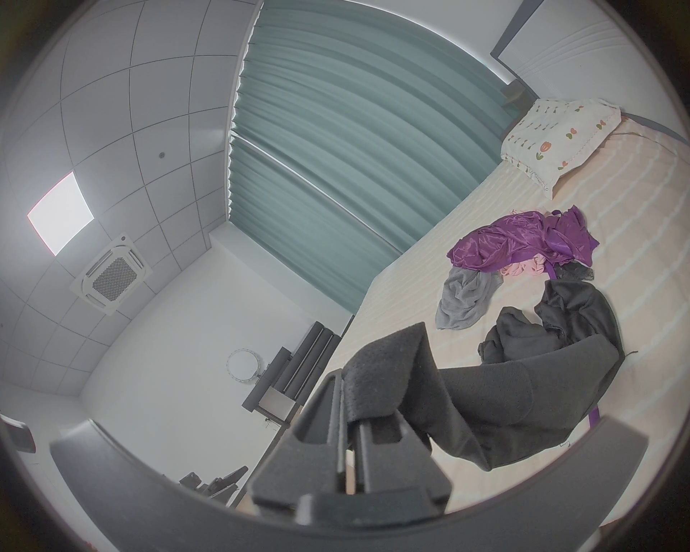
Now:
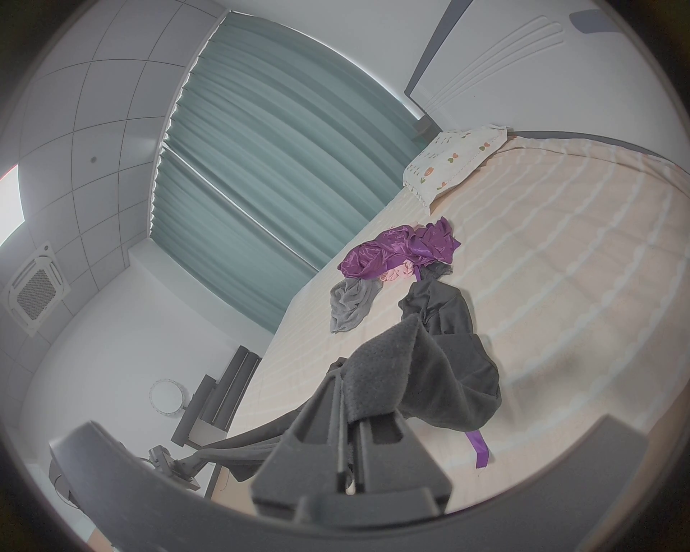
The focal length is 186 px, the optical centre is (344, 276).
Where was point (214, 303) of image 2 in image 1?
[293, 281]
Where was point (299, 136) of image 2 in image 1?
[376, 108]
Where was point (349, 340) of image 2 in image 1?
[461, 340]
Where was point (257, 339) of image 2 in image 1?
[333, 316]
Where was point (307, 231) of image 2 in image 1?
[391, 209]
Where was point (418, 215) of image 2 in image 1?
[535, 198]
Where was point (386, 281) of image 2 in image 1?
[508, 276]
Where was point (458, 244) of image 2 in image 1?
[596, 243]
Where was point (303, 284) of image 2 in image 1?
[385, 265]
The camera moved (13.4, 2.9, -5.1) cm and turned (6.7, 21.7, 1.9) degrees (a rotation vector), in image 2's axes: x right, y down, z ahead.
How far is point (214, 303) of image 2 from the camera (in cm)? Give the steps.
In image 1: (293, 281)
Lens distortion: too large to triangulate
Depth by eye ≈ 253.0 cm
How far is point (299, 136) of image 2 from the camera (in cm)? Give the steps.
In image 1: (376, 108)
Lens distortion: too large to triangulate
Depth by eye ≈ 132.3 cm
